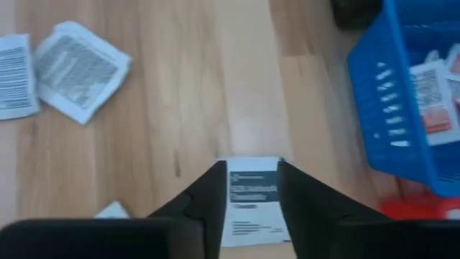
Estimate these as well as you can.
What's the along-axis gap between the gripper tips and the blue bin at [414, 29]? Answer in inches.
3.1 in

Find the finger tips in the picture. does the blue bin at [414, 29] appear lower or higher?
higher

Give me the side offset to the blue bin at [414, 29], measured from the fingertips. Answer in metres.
0.116 m right

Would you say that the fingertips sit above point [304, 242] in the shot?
yes

